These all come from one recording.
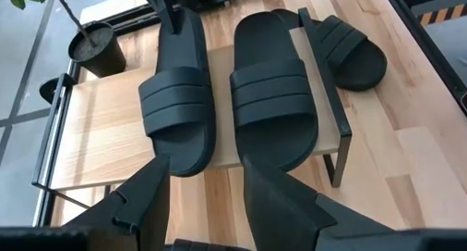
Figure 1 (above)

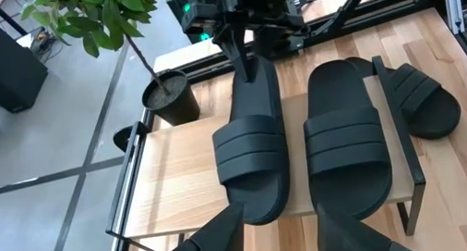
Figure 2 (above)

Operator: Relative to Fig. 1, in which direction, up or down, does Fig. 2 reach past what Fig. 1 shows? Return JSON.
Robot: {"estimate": "up"}
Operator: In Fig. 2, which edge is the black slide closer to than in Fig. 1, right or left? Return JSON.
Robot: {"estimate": "right"}
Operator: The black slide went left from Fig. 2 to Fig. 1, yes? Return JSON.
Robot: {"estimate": "yes"}
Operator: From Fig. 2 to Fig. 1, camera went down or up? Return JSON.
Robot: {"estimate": "down"}
